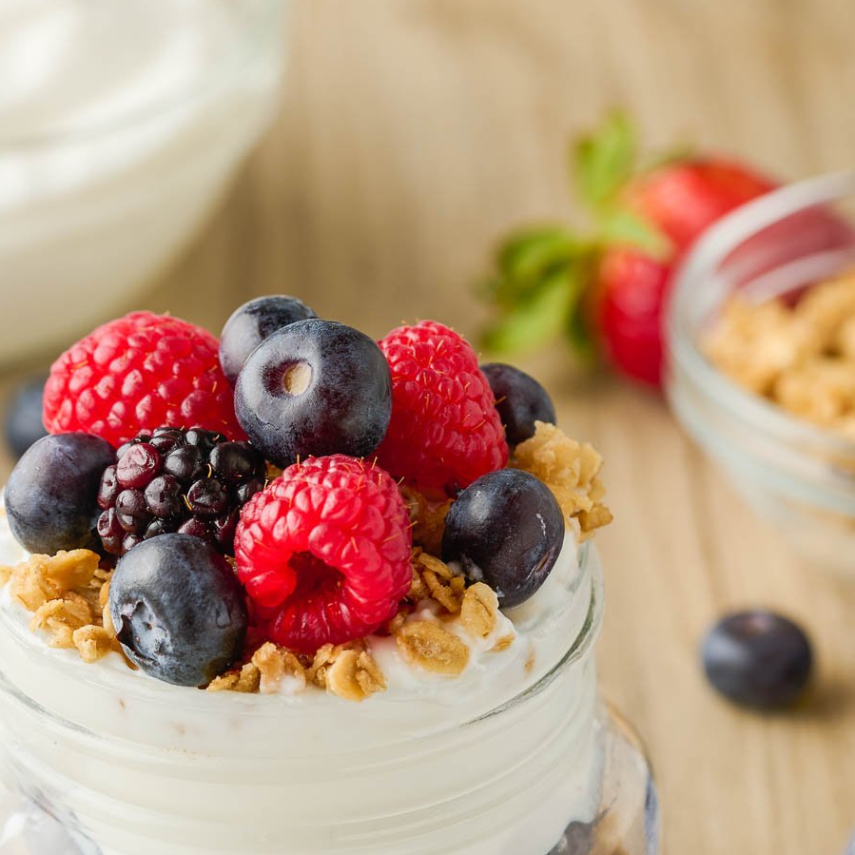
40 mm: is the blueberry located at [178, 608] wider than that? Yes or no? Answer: No.
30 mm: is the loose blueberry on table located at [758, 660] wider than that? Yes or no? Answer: No.
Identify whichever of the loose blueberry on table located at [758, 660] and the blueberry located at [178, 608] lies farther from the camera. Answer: The loose blueberry on table.
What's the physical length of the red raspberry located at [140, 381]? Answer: About 19 mm.
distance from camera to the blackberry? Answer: About 279 mm.
